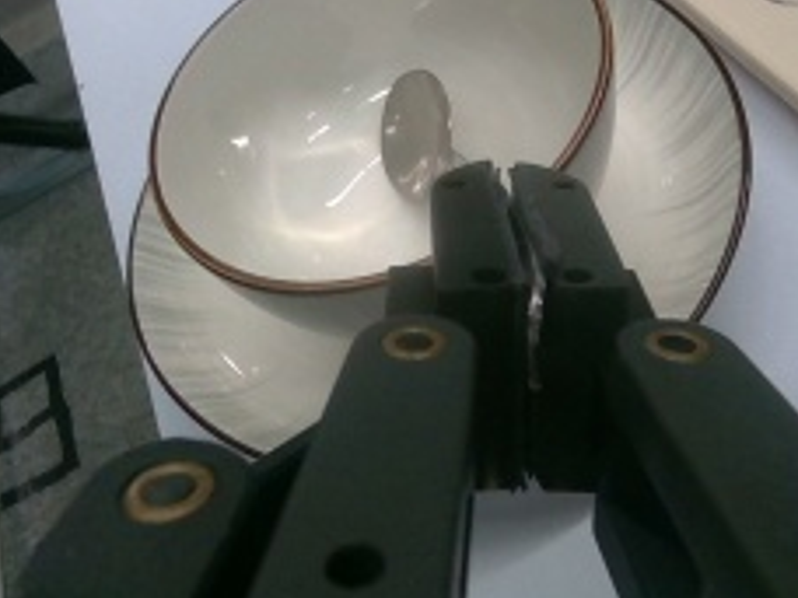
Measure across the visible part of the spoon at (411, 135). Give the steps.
Physical size ≈ 1.9 cm
Opposite edges: (382, 140), (448, 131)
Apparent size = √((448 − 382)² + (140 − 131)²) = 67 px
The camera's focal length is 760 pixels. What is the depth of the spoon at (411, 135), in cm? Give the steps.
Distance = focal length × physical size / apparent size = 760 × 1.9 / 67 = 21.6 cm
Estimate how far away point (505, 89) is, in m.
0.213
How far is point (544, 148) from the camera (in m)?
0.207
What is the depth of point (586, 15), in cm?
17.9
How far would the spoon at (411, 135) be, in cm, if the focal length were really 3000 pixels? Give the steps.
Distance = focal length × physical size / apparent size = 3000 × 1.9 / 67 = 85.1 cm
